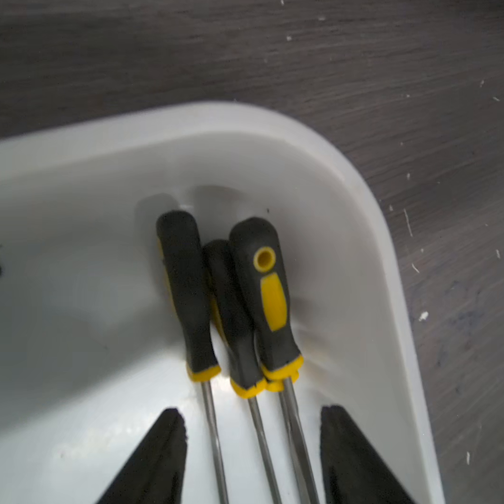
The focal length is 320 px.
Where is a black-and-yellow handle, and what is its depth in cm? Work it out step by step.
Position in the image: (177, 228)
Opposite edges: (173, 210), (208, 380)
Span in the image = √((208 − 173)² + (380 − 210)²) = 174 px
True span ≈ 5.6 cm
Depth = focal length × true span ÷ span in the image = 320 × 5.6 ÷ 174 = 10.3 cm
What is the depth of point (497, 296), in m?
0.226
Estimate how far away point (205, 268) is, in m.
0.106
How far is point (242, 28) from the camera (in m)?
0.131
